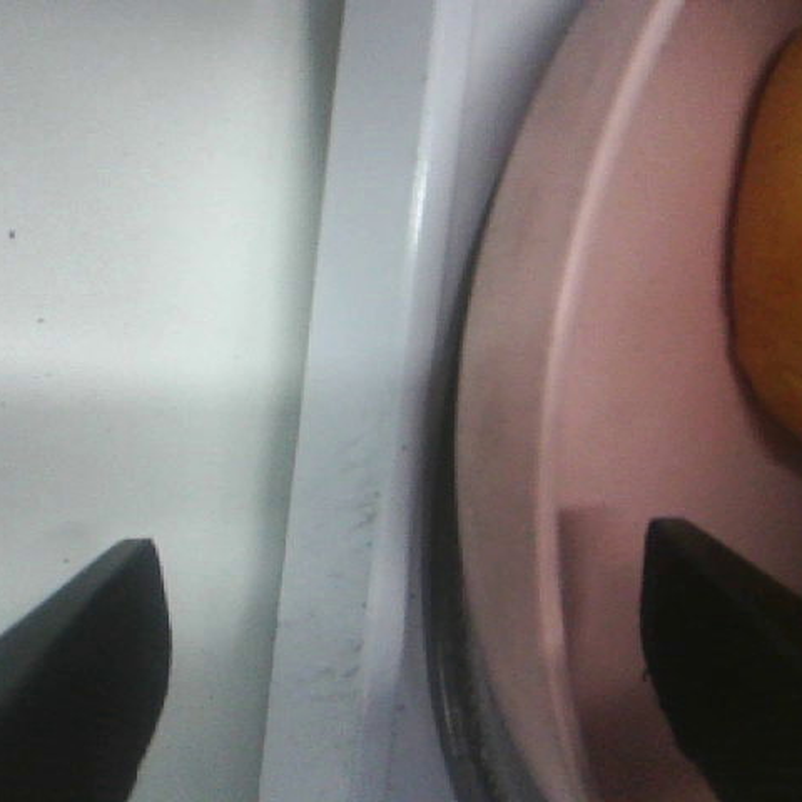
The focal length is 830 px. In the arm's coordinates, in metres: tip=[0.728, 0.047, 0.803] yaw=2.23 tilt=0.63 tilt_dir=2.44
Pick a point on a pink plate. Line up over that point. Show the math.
Pink plate: pixel (609, 416)
Going straight down, the gripper lands at: (393, 587)
Error right in the image ≈ 0.053 m
Error up in the image ≈ 0.016 m
Image right, in the arm's axes = (cos(yaw), sin(yaw)) = (cos(2.23), sin(2.23)) = (-0.612, 0.790)
Image up, in the arm's axes = (-sin(yaw), cos(yaw)) = (-0.790, -0.612)
Move = error right × image right + error up × image up = 0.053 × (-0.612, 0.790) + 0.016 × (-0.790, -0.612) = (-0.045, 0.032) m
New position = tip + move = (0.728, 0.047) + (-0.045, 0.032) = (0.683, 0.079) m
Distance to move = √((-0.045)² + 0.032²) = 0.055 m
Lined up to begin with (within 0.02 m)? 0.055 ≥ 0.02, so no
